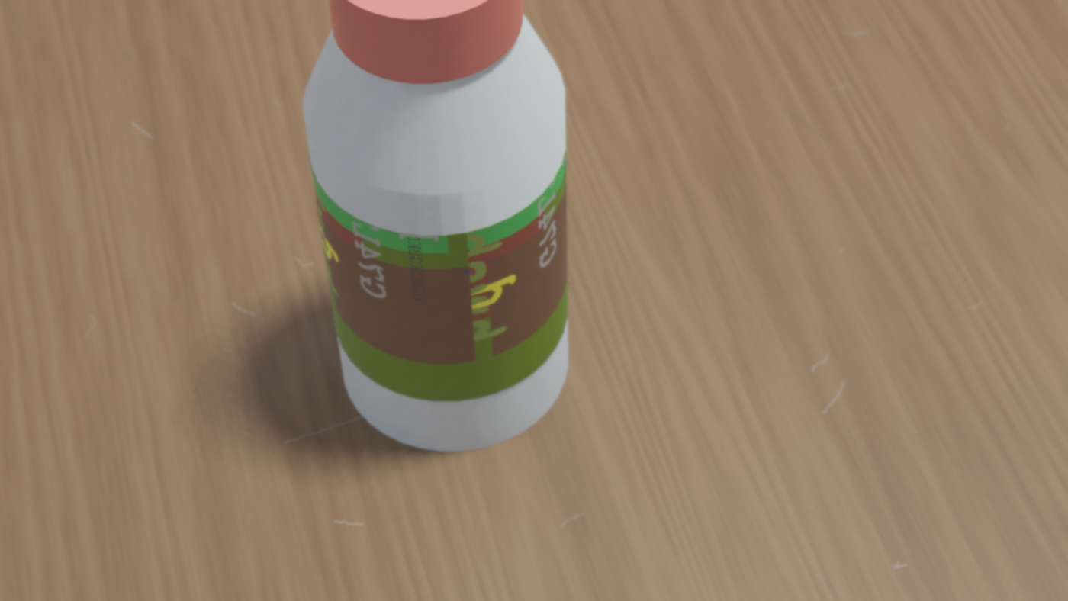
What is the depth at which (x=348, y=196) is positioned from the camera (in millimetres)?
313

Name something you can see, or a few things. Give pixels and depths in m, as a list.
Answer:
- bottle [442,216]: 0.310 m

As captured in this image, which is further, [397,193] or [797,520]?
[797,520]

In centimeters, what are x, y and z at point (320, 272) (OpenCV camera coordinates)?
(-4.2, -0.5, 38.6)

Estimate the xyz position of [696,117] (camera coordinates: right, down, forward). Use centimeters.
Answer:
(3.4, -3.8, 41.2)

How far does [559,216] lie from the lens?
33.0 centimetres

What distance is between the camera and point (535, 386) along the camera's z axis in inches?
13.91

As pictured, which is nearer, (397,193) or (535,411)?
(397,193)

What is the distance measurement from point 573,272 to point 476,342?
55mm

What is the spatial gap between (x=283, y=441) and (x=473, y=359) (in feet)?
0.147

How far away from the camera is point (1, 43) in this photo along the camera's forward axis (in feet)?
1.417

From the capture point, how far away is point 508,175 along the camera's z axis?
1.011 ft

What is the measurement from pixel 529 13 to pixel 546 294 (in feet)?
0.378

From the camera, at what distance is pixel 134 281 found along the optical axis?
0.386 meters

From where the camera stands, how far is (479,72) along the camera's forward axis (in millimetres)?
299

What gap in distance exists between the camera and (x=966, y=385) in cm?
36.5

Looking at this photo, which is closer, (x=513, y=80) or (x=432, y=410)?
(x=513, y=80)

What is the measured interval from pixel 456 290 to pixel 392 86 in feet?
0.134
